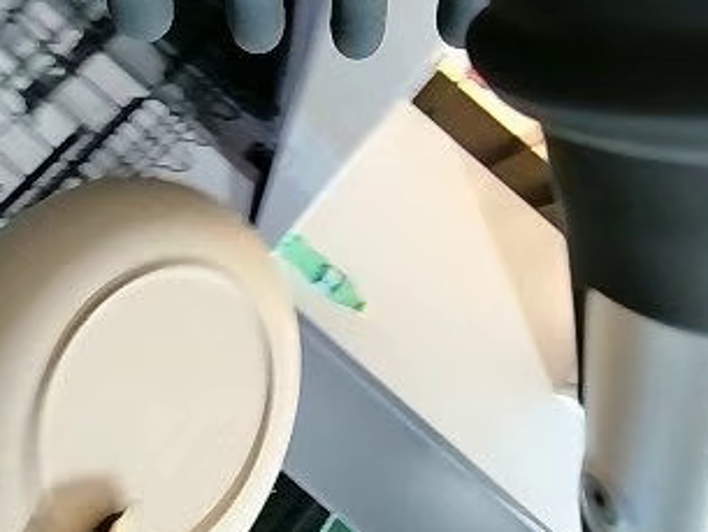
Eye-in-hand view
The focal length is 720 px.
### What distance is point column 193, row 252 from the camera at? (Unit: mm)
Approximately 298mm.

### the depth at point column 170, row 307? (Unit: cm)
Approximately 29.4cm.

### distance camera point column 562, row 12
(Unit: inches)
Approximately 2.5in.

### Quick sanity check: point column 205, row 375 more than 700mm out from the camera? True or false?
False.

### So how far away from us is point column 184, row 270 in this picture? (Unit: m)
Approximately 0.295m.

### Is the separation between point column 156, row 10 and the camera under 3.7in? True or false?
False.

